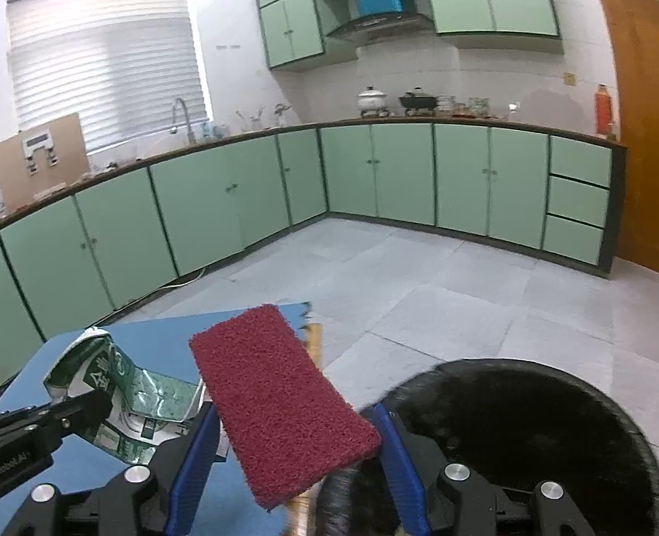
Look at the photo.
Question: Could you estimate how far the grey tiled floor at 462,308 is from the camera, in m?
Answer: 1.410 metres

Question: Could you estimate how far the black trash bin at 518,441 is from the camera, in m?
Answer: 0.327 metres

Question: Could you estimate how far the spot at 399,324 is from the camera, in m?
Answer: 1.358 metres

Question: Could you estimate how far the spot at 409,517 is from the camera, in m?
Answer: 0.062 metres

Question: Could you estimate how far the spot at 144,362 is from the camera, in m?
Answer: 0.428 metres

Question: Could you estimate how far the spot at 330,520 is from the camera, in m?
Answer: 0.200 metres

